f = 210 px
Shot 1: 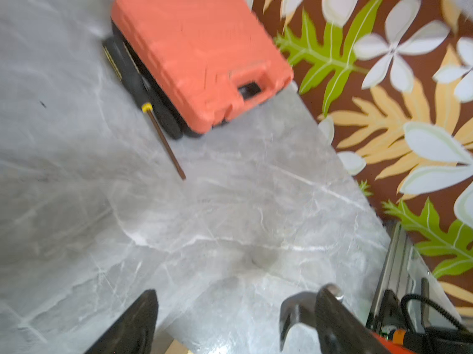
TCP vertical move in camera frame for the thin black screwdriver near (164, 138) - up
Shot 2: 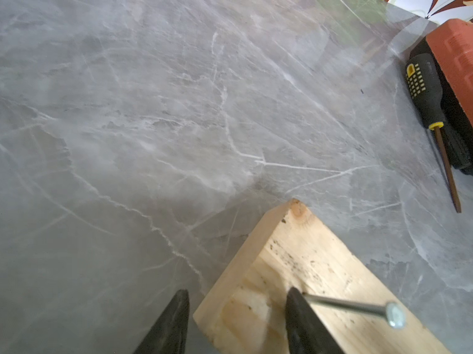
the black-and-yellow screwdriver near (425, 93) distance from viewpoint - 25.9 cm
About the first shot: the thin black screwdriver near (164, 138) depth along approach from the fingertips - 21.0 cm
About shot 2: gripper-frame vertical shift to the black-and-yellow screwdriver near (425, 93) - up 6.4 cm
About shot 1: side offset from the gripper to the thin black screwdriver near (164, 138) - left 9.3 cm
